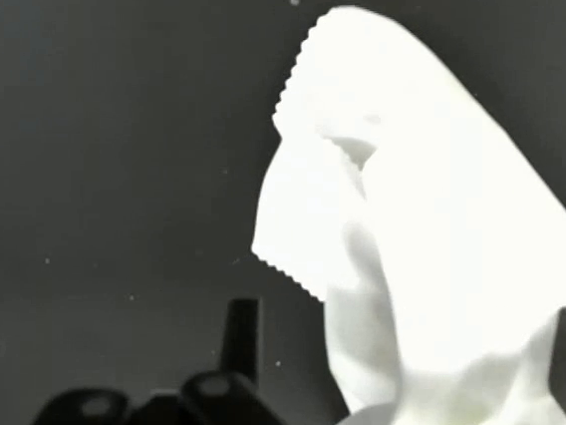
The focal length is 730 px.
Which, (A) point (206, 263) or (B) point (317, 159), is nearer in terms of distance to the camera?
(B) point (317, 159)

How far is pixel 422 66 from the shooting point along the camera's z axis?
195mm

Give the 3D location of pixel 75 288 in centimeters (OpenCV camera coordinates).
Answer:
(-6.8, 2.5, 23.9)

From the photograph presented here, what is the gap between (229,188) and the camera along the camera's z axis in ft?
0.725

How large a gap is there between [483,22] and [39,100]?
0.415 ft

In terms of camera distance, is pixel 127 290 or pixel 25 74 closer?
pixel 25 74

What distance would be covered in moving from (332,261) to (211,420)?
3.90 inches

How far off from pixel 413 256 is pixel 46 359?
0.465 ft

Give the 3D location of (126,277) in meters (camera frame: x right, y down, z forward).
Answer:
(-0.051, 0.021, 0.236)

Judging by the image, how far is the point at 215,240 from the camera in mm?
228

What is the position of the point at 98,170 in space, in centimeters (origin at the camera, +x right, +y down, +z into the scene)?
(-5.6, -1.3, 22.2)

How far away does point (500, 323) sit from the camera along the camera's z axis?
0.178m

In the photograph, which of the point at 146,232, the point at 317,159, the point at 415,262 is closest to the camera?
the point at 415,262

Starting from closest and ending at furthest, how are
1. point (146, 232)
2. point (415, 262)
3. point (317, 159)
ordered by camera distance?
point (415, 262), point (317, 159), point (146, 232)

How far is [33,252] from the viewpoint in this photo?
0.235m

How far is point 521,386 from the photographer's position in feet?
0.584

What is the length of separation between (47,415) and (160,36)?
124 millimetres

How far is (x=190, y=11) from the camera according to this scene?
0.662 ft

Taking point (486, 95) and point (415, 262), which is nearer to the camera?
point (415, 262)

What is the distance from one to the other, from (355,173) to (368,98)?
2.1 centimetres

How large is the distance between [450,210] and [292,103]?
55mm

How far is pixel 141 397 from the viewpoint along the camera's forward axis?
0.838 feet

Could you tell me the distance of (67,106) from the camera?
0.215 meters
